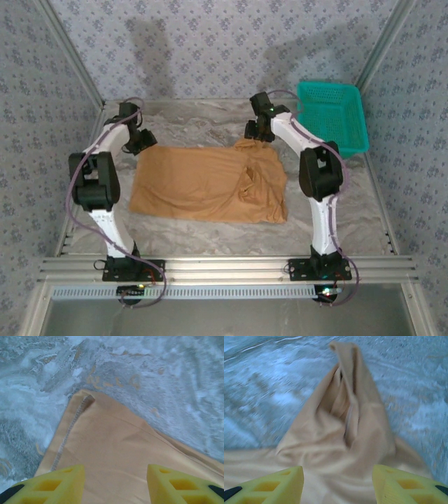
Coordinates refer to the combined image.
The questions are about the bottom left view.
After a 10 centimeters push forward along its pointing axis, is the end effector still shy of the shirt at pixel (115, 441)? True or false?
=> false
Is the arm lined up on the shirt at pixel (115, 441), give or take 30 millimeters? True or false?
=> true
